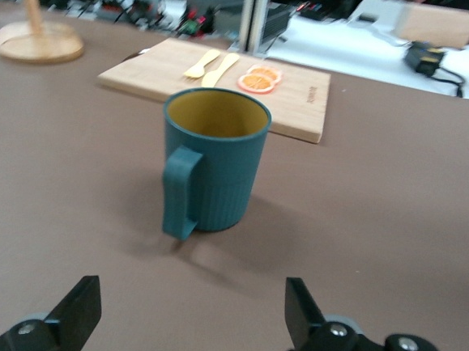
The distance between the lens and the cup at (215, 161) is 218 mm.
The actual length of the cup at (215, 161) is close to 121 mm.
